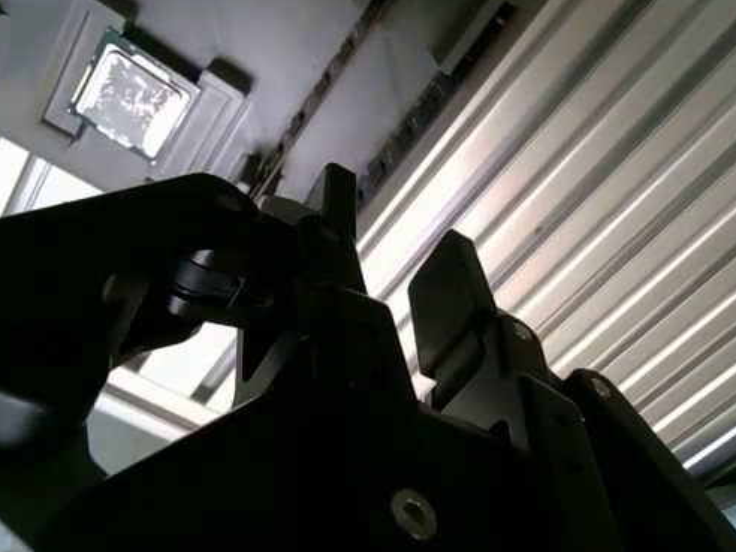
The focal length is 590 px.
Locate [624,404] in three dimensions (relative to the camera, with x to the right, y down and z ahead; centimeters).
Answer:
(4.8, 2.4, 11.2)

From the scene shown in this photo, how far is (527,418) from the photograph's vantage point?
0.09 m

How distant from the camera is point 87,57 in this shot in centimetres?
20.5

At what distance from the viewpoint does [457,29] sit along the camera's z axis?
21.0 centimetres

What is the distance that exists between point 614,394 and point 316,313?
62 millimetres

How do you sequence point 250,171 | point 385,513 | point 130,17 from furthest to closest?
point 250,171 > point 130,17 > point 385,513

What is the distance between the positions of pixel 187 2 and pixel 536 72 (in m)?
0.13

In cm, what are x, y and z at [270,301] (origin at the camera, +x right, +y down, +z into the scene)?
(-1.8, 0.5, 10.9)

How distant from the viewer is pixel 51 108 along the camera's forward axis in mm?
215

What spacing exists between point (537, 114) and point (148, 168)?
15.6 cm

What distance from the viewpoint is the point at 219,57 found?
214 millimetres

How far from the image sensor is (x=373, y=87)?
0.22 m

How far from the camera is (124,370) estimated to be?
306 mm

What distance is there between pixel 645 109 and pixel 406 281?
125 mm

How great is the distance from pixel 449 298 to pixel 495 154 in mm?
129

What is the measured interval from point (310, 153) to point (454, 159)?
60 millimetres

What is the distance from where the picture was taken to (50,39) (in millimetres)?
210

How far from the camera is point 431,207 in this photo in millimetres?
257

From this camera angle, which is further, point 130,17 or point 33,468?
point 130,17

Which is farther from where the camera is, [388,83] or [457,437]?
[388,83]

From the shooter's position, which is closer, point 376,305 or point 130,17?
point 376,305

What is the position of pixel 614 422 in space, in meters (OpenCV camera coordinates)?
(0.043, 0.025, 0.104)

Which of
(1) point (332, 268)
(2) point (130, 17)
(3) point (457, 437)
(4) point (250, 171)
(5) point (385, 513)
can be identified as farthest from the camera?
(4) point (250, 171)
